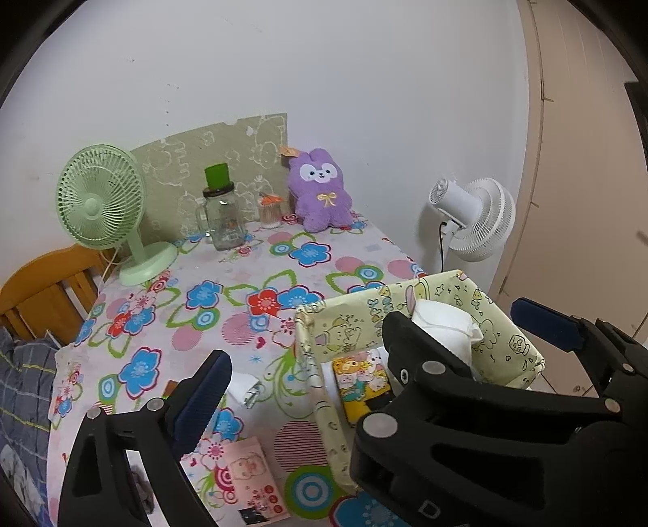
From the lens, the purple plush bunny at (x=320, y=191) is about 54.2 centimeters away.
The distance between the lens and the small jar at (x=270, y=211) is 57.5 centimeters.
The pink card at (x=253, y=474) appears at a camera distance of 17.4 centimeters.
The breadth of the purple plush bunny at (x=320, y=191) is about 13.1 centimeters.
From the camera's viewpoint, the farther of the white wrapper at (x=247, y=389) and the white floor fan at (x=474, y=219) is the white floor fan.
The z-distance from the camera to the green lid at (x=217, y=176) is 44.4 centimeters.
